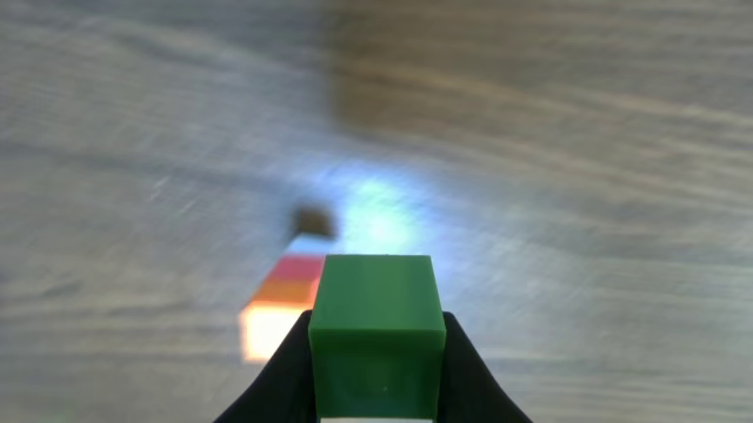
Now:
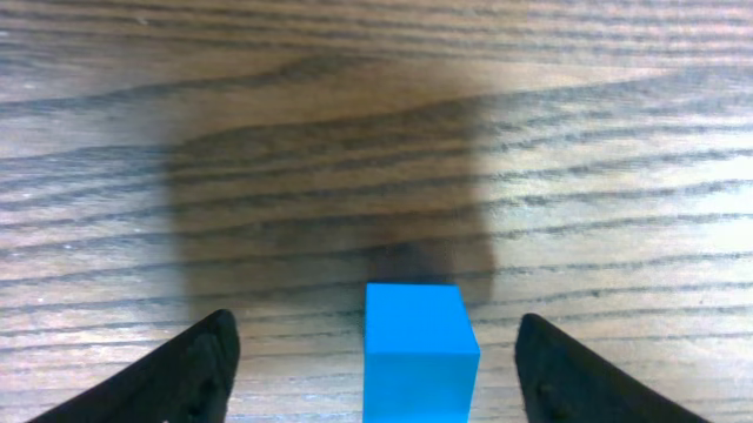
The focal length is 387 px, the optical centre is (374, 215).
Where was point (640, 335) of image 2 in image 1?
out of view
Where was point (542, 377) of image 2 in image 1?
on the gripper
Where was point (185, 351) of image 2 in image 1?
on the gripper
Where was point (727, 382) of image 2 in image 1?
out of view
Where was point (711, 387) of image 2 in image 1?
out of view
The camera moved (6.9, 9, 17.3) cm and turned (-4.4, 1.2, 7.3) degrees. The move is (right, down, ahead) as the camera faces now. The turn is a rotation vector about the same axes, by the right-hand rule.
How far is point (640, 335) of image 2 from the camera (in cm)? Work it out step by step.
Match in image 1: out of view, so can't triangulate
Estimated depth ≈ 11.7 cm
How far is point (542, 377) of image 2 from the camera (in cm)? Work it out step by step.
Match in image 1: it moves with the camera, so can't triangulate
Estimated depth ≈ 9.4 cm
